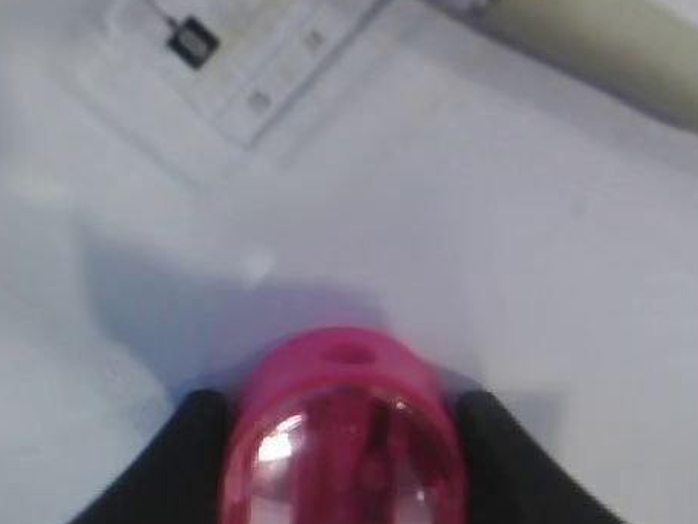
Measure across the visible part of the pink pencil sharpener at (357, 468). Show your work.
Real size: about 3.3 cm
Opposite edges: (227, 464), (464, 472)
Apparent size = sqrt((464 - 227)^2 + (472 - 464)^2) = 237 px
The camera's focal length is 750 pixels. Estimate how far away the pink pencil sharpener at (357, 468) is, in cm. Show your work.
Distance = focal length * real size / apparent size = 750 * 3.3 / 237 = 10.4 cm
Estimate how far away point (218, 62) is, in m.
0.102
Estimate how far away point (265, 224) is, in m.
0.110
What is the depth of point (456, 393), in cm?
12.0
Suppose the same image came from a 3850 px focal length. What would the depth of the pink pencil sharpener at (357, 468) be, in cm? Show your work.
Distance = focal length * real size / apparent size = 3850 * 3.3 / 237 = 53.6 cm
